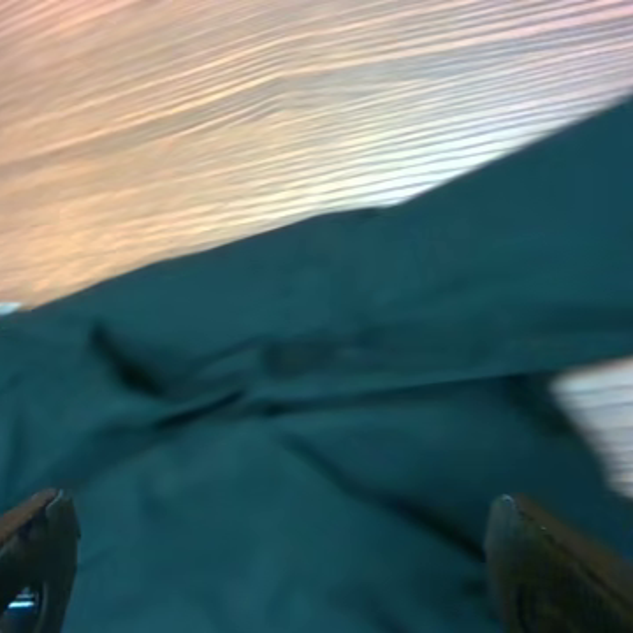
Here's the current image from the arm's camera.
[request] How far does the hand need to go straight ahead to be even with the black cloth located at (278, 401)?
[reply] 7.0 inches
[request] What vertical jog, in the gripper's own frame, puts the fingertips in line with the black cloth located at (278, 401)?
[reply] 3.7 inches down
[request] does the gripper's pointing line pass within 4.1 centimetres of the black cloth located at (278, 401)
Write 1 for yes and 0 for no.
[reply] 0
